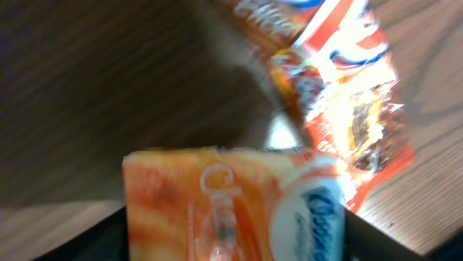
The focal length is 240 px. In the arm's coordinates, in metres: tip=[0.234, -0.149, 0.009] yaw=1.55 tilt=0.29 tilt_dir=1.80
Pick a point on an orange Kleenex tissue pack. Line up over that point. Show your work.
Orange Kleenex tissue pack: pixel (234, 205)
Spot straight below the gripper: (218, 182)
Error right in the image ≈ -0.005 m, ignoring height (the point only appears right of the landing spot because of the viewpoint)
Error up in the image ≈ 0.022 m, ignoring height (the point only appears below the landing spot because of the viewpoint)
Image right, in the arm's axes = (cos(yaw), sin(yaw)) = (cos(1.55), sin(1.55)) = (0.021, 1.000)
Image up, in the arm's axes = (-sin(yaw), cos(yaw)) = (-1.000, 0.021)
Move = error right × image right + error up × image up = -0.005 × (0.021, 1.000) + 0.022 × (-1.000, 0.021) = (-0.022, -0.005) m
New position = tip + move = (0.234, -0.149) + (-0.022, -0.005) = (0.212, -0.154) m
Distance to move = √((-0.022)² + (-0.005)²) = 0.023 m
Already lined up (within 0.02 m)? 0.023 ≥ 0.02, so no
